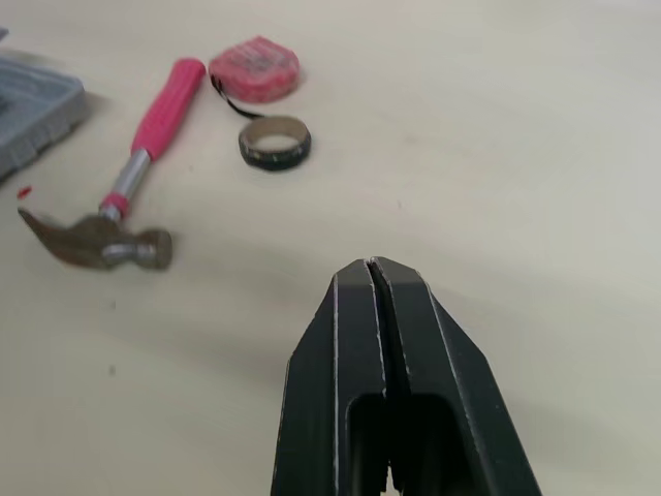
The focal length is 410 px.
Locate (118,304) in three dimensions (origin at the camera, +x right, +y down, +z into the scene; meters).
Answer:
(-0.091, 0.023, 0.171)

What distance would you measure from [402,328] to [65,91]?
0.29m

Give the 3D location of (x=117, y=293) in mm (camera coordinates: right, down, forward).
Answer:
(-93, 19, 174)

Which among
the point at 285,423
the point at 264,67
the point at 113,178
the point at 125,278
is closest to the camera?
the point at 285,423

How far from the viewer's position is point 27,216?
188 millimetres

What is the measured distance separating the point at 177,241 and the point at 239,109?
0.12 m

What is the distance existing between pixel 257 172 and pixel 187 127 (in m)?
0.07

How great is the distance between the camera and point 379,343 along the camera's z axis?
6.4 centimetres

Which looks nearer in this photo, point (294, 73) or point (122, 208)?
point (122, 208)

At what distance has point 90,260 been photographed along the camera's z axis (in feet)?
0.60

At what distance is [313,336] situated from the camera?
0.220 ft

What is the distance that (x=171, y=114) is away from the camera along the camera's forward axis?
25.0 centimetres

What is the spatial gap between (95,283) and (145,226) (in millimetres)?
38

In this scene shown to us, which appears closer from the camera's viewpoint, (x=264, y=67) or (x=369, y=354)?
(x=369, y=354)

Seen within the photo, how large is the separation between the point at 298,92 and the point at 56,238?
0.18 metres

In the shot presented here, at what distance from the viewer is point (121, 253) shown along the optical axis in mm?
183

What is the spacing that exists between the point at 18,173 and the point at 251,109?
141 mm

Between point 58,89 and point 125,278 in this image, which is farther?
point 58,89

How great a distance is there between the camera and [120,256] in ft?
0.60

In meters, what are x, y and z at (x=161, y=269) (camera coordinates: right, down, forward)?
(-0.078, 0.009, 0.185)

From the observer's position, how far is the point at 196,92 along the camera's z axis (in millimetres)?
286

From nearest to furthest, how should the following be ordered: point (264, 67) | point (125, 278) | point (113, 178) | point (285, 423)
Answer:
point (285, 423) < point (125, 278) < point (113, 178) < point (264, 67)

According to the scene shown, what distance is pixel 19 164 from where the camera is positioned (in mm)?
222
